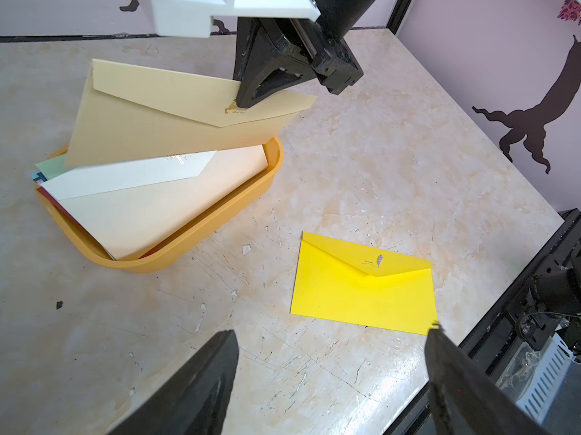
* **fingertips to the storage box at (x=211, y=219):** 23 cm
* **fingertips to the cream envelope at (x=149, y=112):** 19 cm
